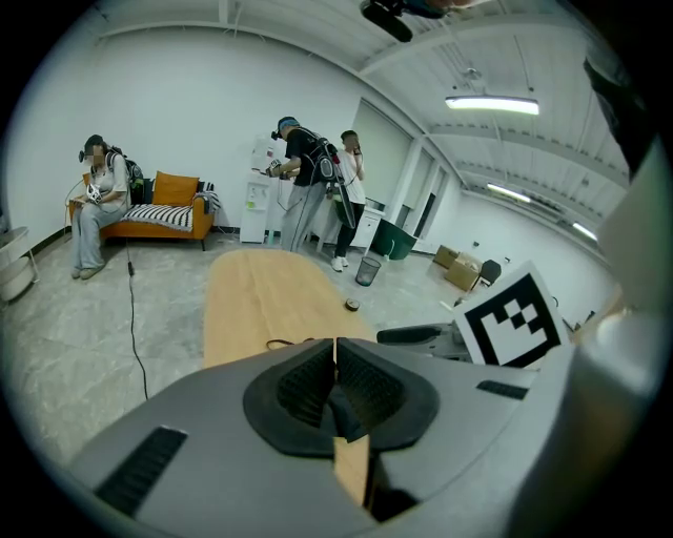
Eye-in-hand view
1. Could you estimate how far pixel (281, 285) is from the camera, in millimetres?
The depth is 595 millimetres.
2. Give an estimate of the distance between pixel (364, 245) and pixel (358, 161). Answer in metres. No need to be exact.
About 1.30 metres.
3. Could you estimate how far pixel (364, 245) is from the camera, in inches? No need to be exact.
It's about 103 inches away.
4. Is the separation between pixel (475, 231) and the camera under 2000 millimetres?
Nope
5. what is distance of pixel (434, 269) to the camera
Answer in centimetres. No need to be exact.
The depth is 335 centimetres.
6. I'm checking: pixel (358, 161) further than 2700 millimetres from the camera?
Nope
